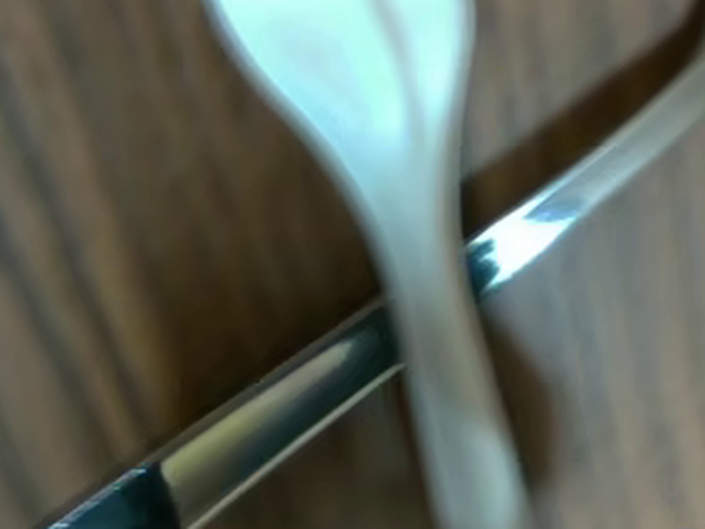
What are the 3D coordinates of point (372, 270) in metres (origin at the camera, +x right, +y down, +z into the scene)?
(0.003, 0.001, 0.097)

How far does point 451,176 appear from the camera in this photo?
94mm

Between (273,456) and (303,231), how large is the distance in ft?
0.09

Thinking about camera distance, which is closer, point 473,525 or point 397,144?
point 397,144

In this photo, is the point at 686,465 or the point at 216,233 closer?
the point at 216,233

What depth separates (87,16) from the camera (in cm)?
8.3

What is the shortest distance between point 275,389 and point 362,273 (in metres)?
0.02

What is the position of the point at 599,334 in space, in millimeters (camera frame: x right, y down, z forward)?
(34, 10, 107)

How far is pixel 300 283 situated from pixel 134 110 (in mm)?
26

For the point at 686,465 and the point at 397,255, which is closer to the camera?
the point at 397,255

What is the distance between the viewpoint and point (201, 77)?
0.09 metres

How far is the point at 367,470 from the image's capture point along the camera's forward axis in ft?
0.34

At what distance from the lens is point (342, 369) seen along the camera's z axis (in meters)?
0.10

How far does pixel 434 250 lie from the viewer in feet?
0.31

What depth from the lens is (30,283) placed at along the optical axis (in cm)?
8.8

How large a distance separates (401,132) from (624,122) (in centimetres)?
3.1

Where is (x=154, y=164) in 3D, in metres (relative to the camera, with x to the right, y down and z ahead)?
(-0.021, -0.011, 0.088)

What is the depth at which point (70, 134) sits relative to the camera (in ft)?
0.28

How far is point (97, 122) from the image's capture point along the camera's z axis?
0.09m

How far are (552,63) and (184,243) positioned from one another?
0.157 ft

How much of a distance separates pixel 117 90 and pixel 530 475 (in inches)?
2.87
